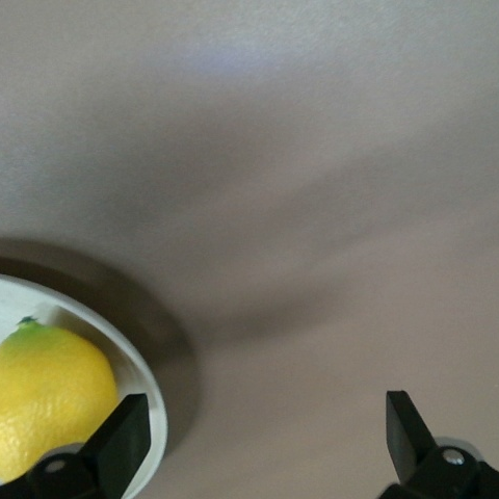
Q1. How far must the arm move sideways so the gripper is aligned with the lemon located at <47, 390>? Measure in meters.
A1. left 0.106 m

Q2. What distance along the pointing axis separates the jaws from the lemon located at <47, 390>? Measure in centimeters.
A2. roughly 2.4 cm

